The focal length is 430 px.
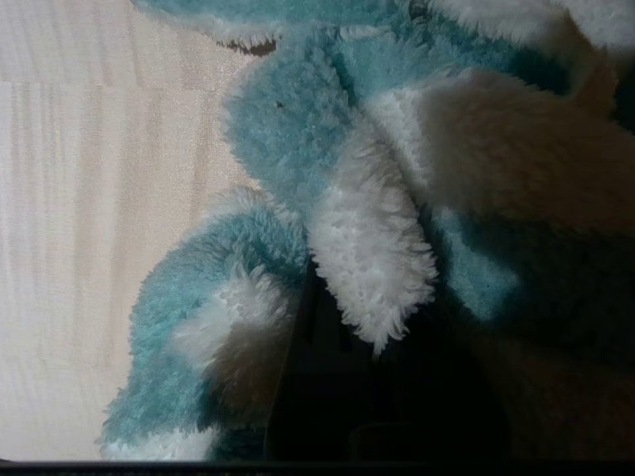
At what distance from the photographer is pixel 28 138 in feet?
0.630

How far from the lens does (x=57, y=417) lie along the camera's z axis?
22.5cm

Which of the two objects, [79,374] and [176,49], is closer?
[176,49]

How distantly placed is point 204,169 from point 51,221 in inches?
3.27

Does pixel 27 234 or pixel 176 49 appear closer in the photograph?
pixel 176 49

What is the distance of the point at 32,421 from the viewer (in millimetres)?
230

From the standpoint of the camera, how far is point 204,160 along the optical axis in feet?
0.572

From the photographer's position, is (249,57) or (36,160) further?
(36,160)

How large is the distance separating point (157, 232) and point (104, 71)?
0.227 feet

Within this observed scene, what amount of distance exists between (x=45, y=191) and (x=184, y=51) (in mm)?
94

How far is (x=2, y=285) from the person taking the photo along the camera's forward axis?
8.44 inches

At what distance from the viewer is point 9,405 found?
0.232m

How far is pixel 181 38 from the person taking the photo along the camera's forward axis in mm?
165

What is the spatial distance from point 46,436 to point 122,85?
0.622 ft

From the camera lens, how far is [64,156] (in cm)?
19.0

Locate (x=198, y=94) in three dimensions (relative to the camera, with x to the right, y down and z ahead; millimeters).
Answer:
(-47, -57, 169)

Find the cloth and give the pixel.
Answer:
(366, 198)

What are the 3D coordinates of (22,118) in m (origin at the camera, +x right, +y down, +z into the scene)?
(-0.131, -0.053, 0.191)
